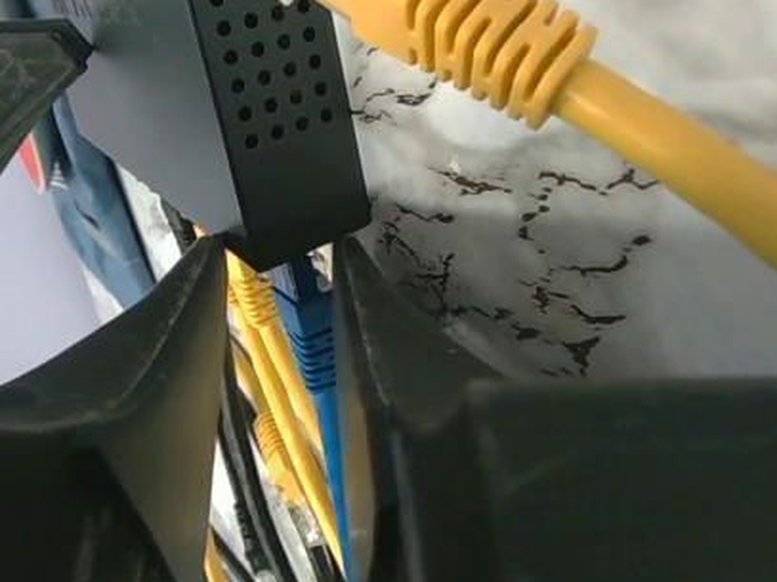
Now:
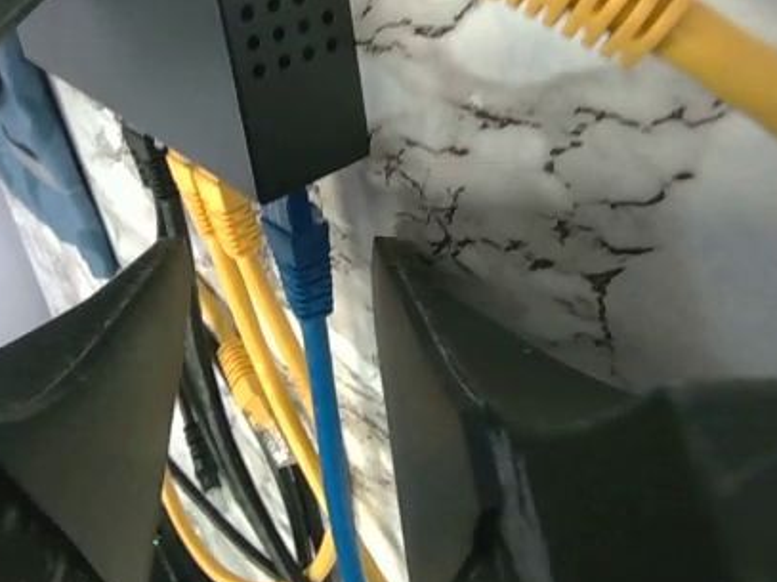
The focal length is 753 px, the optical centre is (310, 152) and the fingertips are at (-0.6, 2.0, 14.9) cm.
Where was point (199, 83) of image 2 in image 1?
[200, 153]
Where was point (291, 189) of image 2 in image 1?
[291, 256]
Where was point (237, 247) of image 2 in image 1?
[258, 316]
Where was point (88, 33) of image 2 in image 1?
[120, 107]
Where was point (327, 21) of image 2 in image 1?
[320, 93]
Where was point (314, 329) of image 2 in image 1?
[324, 401]
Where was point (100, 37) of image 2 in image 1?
[128, 112]
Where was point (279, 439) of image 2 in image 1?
[310, 517]
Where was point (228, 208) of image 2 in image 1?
[246, 277]
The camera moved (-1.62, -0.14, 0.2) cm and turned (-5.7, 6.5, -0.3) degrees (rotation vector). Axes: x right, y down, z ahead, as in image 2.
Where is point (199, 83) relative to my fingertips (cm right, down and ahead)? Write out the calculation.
Same point in image 1: (200, 153)
Lens distortion: small
With the camera's turn undone = (200, 153) rotated by (5.7, -6.5, 0.3) degrees = (110, 76)
Disparity in x = 110 - 199 = -89 px
Pixels from centre = 110 - 310 = -200 px
Depth = (focal length × move right - pixels from centre × move ahead) / disparity = (753 × (-1.62) - (-200) × 0.2) / (-89) = (-1219.86 - (-40)) / (-89) = -1179.86 / (-89) = 13.3 cm
Right of the camera = (x - centre x) × depth / focal length = (199 - 310) × 13.3 / 753 = -2.0 cm
Down from the camera = (y - centre y) × depth / focal length = (83 - 152) × 13.3 / 753 = -1.2 cm
Offset = (right, down, depth) - fingertips = (-2.0, -1.2, 13.3) - (-0.6, 2.0, 14.9) = (-1.4, -3.2, -1.6) cm
If I closed now, would that point be between the fingertips? no
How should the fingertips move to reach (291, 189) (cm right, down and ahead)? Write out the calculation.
Same point in image 1: (291, 256)
Lens distortion: small
With the camera's turn undone = (291, 256) rotated by (5.7, -6.5, 0.3) degrees = (205, 181)
Disparity in x = 205 - 291 = -86 px
Pixels from centre = 205 - 310 = -105 px
Depth = (focal length × move right - pixels from centre × move ahead) / disparity = (753 × (-1.62) - (-105) × 0.2) / (-86) = (-1219.86 - (-21)) / (-86) = -1198.86 / (-86) = 13.9 cm
Right of the camera = (x - centre x) × depth / focal length = (291 - 310) × 13.9 / 753 = -0.4 cm
Down from the camera = (y - centre y) × depth / focal length = (189 - 152) × 13.9 / 753 = 0.7 cm
Offset = (right, down, depth) - fingertips = (-0.4, 0.7, 13.9) - (-0.6, 2.0, 14.9) = (0.2, -1.3, -1.0) cm
If I closed now, would that point be between the fingertips? maybe
